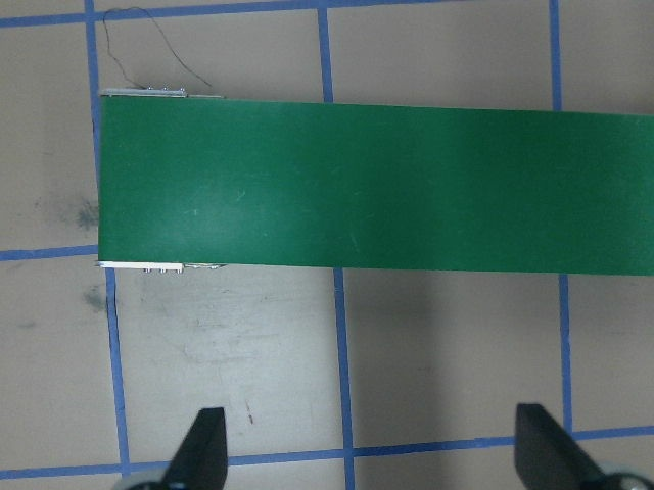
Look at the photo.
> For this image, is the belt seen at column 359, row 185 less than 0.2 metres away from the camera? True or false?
false
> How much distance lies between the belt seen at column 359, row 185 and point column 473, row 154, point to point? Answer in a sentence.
The distance of the belt seen at column 359, row 185 from point column 473, row 154 is about 0.110 metres.
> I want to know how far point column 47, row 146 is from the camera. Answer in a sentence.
The camera's distance to point column 47, row 146 comes out to 0.493 metres.
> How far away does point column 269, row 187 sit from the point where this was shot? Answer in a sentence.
Point column 269, row 187 appears at a camera distance of 0.430 metres.
